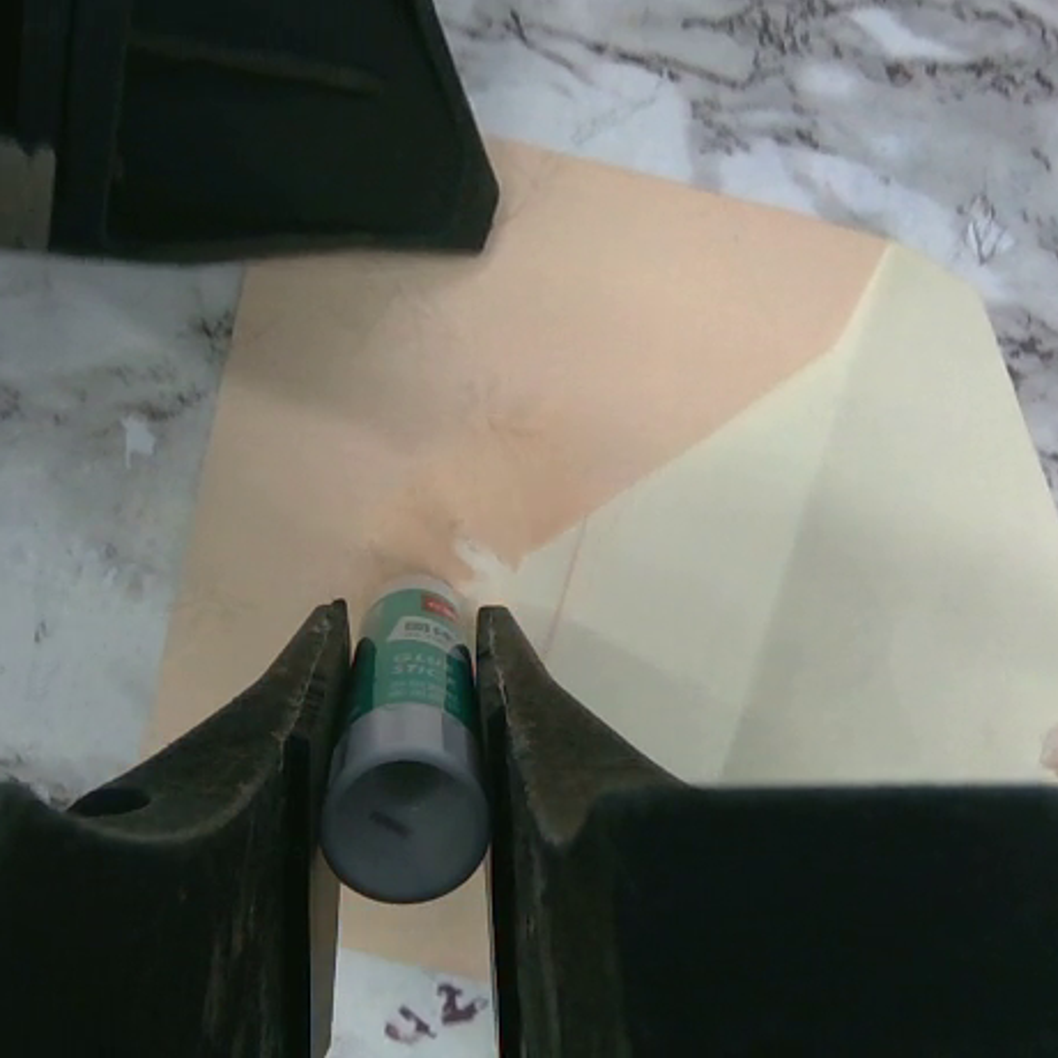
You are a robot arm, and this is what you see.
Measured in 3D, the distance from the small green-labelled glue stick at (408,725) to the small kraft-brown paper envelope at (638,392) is 0.088 meters.
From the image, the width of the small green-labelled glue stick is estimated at 0.017 meters.
